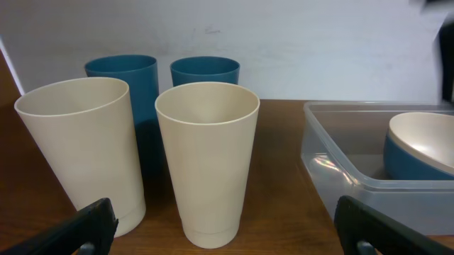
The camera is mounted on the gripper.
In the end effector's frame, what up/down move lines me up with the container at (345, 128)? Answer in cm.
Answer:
Shift 10.0 centimetres down.
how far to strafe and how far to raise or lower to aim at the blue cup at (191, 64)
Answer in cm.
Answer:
Shift 5.0 centimetres left and 0.9 centimetres up.
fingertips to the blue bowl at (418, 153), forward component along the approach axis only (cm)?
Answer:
16.8 centimetres from the fingertips.
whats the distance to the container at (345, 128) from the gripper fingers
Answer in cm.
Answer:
roughly 35.8 centimetres
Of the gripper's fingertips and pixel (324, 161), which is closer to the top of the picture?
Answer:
Pixel (324, 161) is nearer the top of the picture than the gripper's fingertips.
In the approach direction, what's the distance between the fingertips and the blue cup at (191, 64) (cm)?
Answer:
Roughly 26.0 centimetres ahead of the tips.
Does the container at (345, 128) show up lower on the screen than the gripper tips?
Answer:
No.
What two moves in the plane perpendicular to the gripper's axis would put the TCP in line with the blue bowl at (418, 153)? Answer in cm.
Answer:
You'd move 23.5 centimetres right and 7.9 centimetres down.
